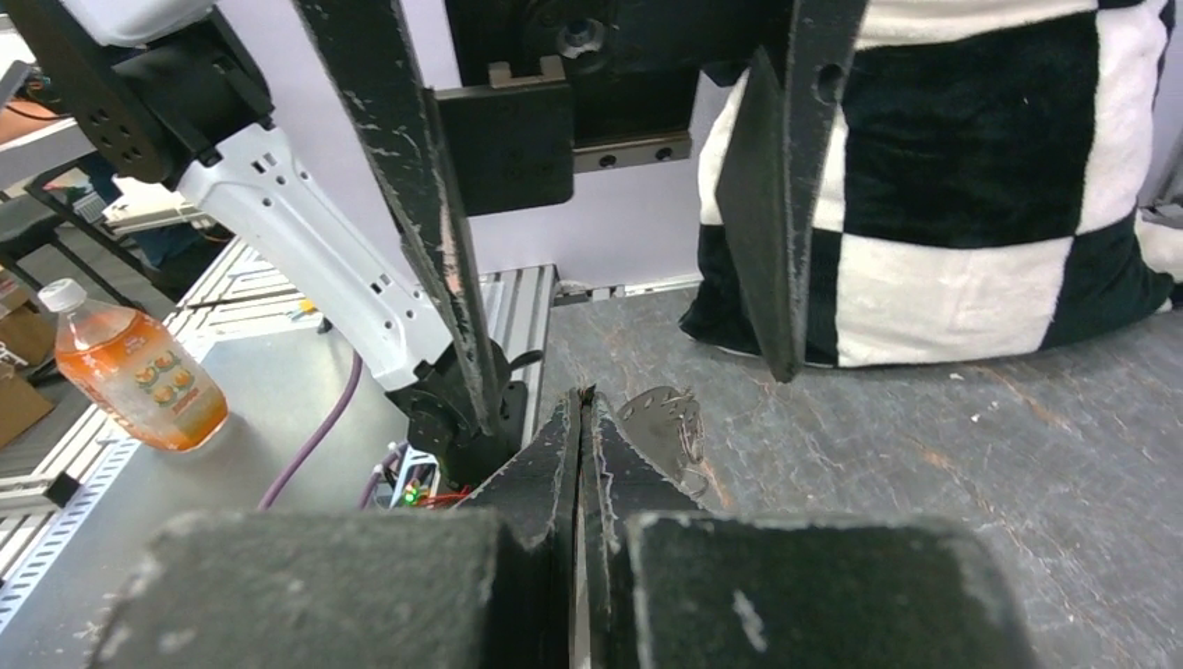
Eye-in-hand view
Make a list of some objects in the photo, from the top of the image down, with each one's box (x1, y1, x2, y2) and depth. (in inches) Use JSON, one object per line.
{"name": "black and white checkered pillow", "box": [682, 0, 1183, 367], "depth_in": 16.4}
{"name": "orange juice bottle", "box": [39, 279, 229, 452], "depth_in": 22.2}

